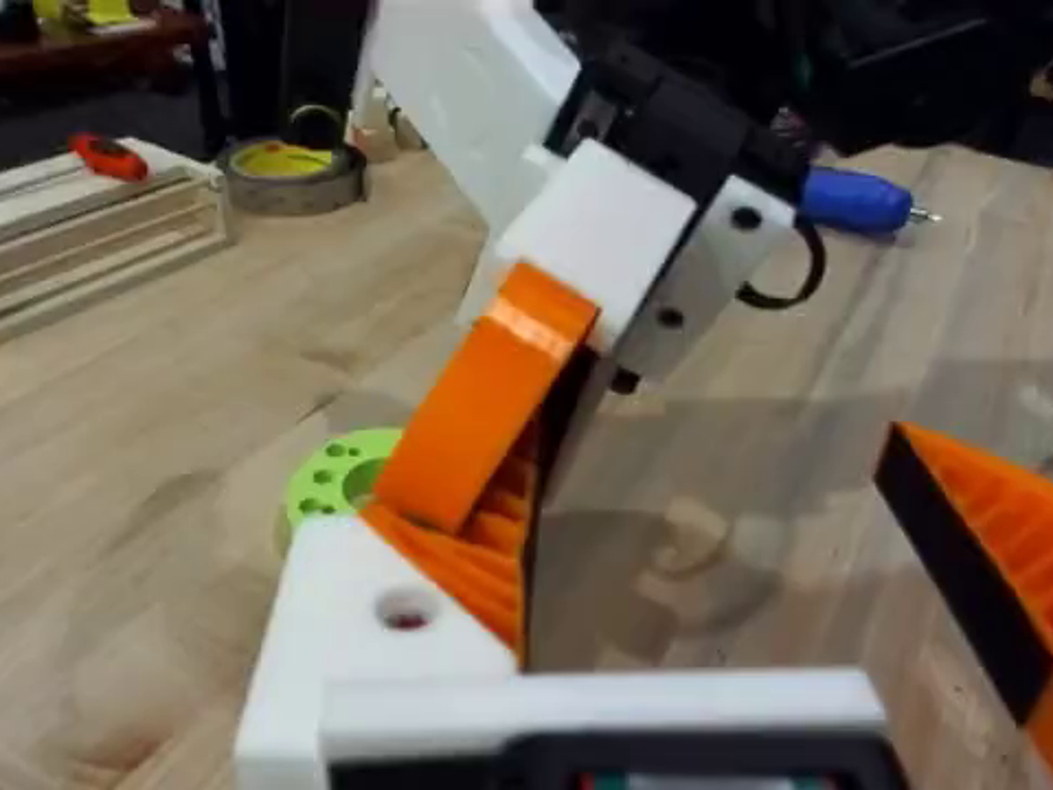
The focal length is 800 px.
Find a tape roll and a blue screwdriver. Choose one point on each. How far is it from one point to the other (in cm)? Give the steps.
Tape roll: at (288, 178), depth ≈ 62.0 cm
Blue screwdriver: at (854, 200), depth ≈ 64.2 cm
Gap in the image plane ≈ 44.9 cm
Depth gap = 64.2 - 62.0 = 2.2 cm
Total distance = √(gap in the image plane² + depth gap²) = √(44.9² + 2.2²) = 45.0 cm
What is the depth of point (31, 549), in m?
0.355
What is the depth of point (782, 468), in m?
0.429
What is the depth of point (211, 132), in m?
2.594
